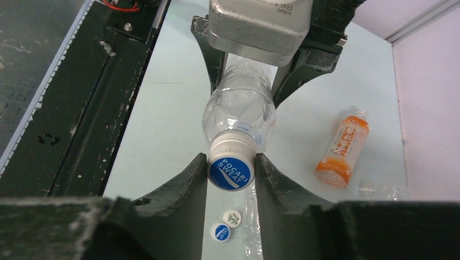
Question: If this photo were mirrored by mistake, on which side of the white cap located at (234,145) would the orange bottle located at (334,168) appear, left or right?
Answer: left

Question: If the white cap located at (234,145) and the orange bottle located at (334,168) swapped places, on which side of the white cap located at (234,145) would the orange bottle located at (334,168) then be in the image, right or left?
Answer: left

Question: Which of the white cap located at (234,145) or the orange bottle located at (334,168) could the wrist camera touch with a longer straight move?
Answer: the orange bottle

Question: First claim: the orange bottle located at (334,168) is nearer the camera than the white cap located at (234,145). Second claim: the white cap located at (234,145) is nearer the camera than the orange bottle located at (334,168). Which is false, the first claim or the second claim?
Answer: the first claim

